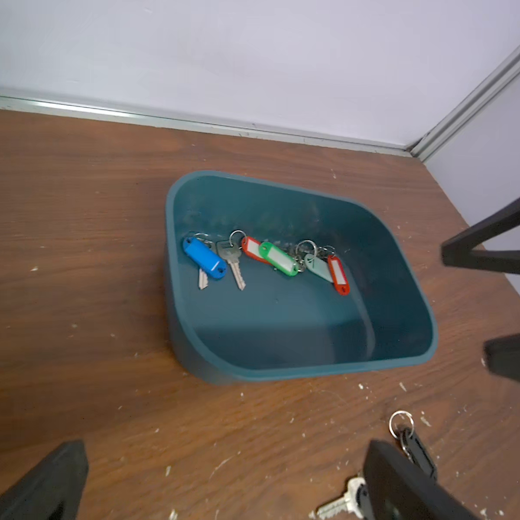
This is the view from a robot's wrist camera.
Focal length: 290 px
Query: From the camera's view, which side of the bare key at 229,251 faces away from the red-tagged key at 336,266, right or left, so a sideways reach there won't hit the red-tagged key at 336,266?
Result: Left
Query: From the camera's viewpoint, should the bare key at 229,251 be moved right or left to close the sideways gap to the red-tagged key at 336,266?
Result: Right
